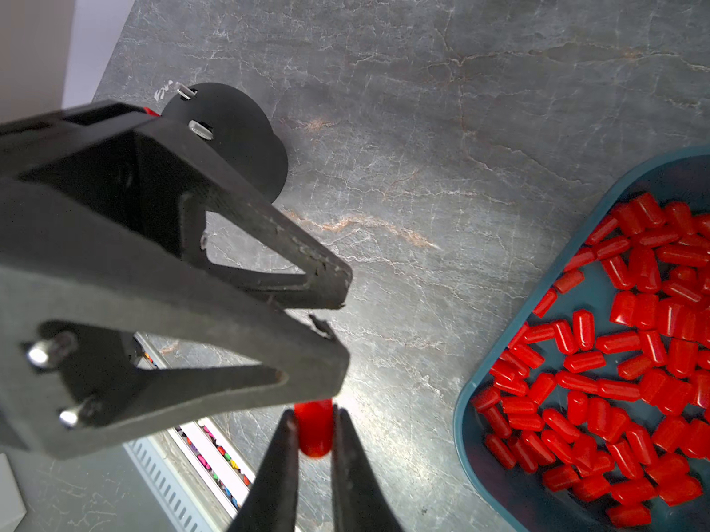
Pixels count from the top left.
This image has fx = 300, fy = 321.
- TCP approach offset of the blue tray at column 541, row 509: 5.6 cm.
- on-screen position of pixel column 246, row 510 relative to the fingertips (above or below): Below.
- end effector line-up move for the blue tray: 16.4 cm to the right, then 15.8 cm down.
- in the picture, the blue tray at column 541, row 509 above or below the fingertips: Below.
